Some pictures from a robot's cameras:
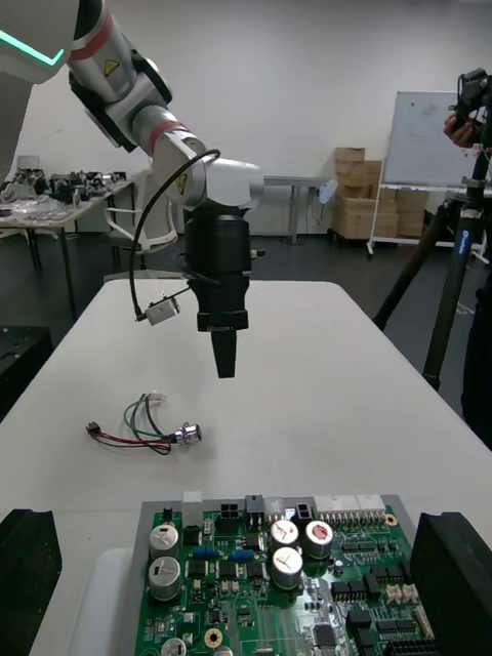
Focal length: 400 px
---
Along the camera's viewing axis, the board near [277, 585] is twenty-four centimetres out.
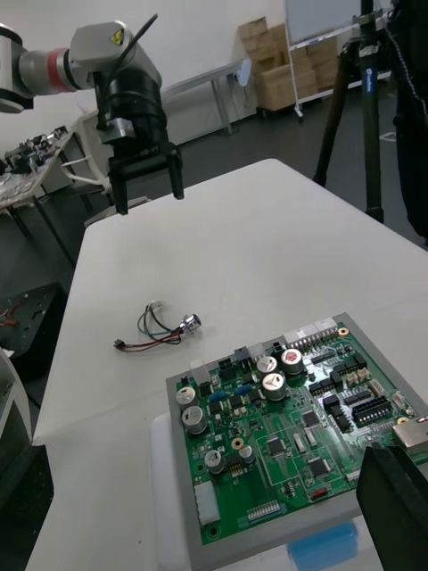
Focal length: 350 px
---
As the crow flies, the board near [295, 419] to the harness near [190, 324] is thirty-four centimetres.
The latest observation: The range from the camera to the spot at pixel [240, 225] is ninety centimetres.
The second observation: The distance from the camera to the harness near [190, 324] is sixty centimetres.
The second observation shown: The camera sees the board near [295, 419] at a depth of twenty-eight centimetres.
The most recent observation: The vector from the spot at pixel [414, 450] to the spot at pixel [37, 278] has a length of two hundred ninety-six centimetres.
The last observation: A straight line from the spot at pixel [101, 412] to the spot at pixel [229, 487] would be thirty-three centimetres long.
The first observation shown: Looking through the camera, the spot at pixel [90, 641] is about twenty-three centimetres away.
